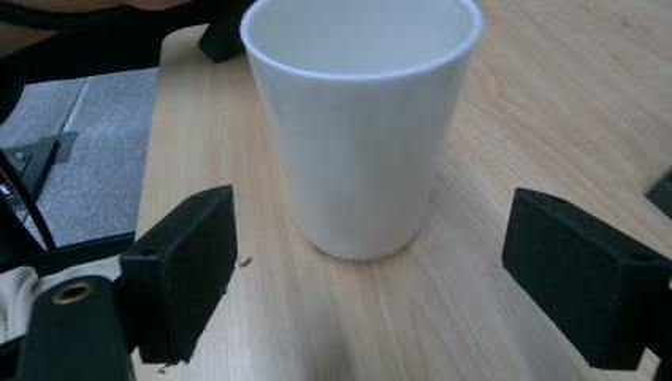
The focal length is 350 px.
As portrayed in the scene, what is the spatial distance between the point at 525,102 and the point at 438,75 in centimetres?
18.2

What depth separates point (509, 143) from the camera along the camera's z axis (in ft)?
0.692

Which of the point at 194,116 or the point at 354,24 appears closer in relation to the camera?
the point at 354,24

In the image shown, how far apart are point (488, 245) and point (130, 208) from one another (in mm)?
1058

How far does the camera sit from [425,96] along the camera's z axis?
9.4 cm

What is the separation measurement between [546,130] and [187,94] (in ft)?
0.833

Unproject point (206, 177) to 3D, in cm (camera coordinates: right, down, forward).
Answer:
(-7.7, -0.8, 20.6)

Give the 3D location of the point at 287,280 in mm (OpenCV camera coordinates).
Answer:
(-22, 42, 161)

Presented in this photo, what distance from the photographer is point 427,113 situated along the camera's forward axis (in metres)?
0.101

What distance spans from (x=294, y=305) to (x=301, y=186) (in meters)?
0.056

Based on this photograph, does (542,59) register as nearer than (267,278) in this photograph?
No

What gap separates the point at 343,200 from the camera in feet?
0.422

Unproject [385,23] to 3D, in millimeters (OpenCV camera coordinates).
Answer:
(21, -68, 140)

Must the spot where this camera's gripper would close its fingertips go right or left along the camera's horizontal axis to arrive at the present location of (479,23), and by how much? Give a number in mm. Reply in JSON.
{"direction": "right", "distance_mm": 34}

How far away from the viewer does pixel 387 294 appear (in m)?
0.154

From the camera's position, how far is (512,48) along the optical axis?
0.283 meters

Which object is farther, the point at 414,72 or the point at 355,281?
the point at 355,281

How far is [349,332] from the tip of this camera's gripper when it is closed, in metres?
0.062

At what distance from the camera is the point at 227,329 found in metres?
0.148

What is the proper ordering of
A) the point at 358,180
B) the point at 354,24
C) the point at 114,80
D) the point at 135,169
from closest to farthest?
the point at 358,180 < the point at 354,24 < the point at 135,169 < the point at 114,80

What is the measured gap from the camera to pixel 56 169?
3.624ft

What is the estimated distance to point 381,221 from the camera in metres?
0.139

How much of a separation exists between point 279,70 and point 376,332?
0.110m

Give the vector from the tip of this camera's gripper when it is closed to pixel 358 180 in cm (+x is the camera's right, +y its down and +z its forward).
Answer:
(-0.1, -1.0, 0.6)

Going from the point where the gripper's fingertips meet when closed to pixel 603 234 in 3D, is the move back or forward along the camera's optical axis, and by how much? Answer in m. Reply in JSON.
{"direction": "back", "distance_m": 0.043}

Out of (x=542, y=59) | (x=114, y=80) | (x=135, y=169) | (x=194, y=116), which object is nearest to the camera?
(x=194, y=116)

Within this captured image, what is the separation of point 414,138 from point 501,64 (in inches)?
8.23
